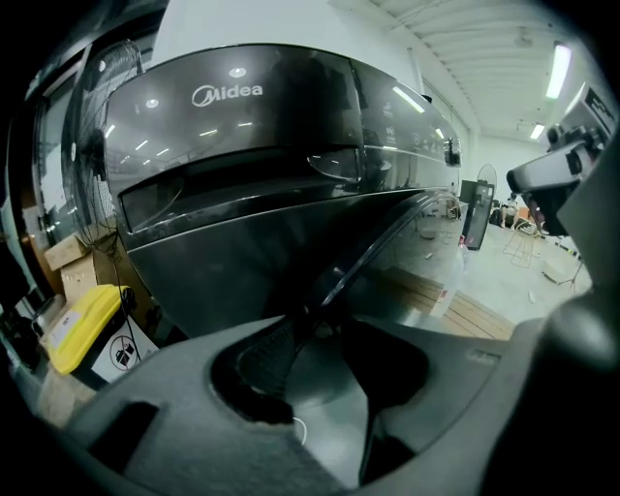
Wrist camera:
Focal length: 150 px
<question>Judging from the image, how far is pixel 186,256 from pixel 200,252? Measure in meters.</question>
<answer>0.014 m</answer>
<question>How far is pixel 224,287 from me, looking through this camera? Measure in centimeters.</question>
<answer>11.1 cm</answer>
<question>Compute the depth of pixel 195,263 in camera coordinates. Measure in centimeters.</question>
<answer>10.8 cm</answer>
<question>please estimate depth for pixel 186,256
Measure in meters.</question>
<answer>0.093 m</answer>
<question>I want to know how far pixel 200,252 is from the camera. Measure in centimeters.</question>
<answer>10.7 cm</answer>
